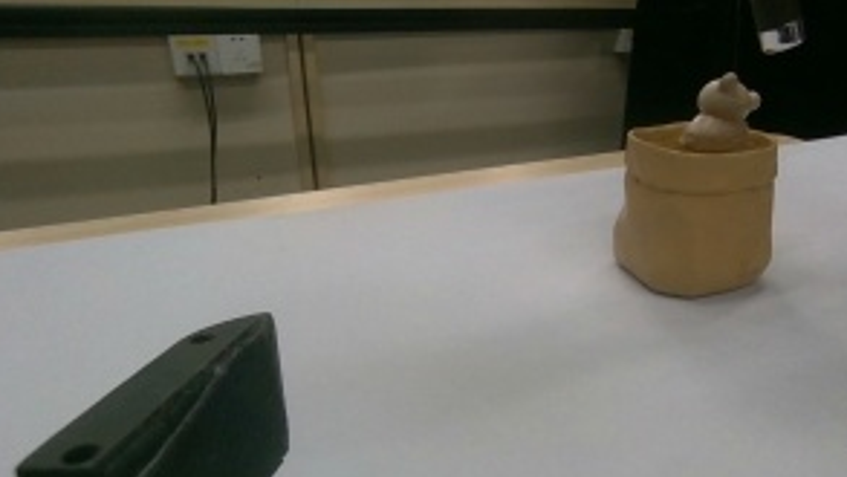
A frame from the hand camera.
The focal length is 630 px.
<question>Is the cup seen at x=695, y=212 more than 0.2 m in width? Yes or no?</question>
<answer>no</answer>
